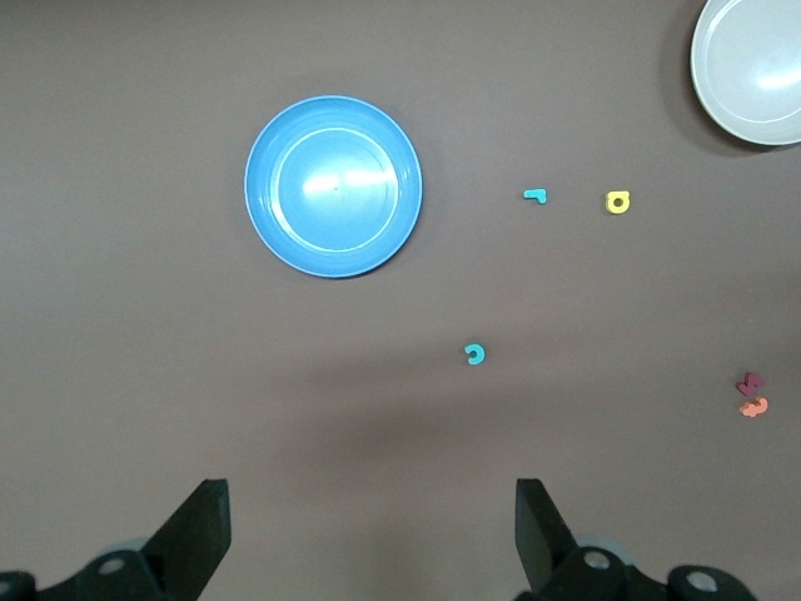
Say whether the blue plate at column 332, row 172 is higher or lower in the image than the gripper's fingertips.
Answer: higher
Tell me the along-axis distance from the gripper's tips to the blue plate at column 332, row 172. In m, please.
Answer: roughly 0.401 m
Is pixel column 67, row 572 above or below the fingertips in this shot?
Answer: below
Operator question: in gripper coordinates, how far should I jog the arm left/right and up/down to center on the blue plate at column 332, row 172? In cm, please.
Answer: left: 7.2 cm; up: 17.9 cm
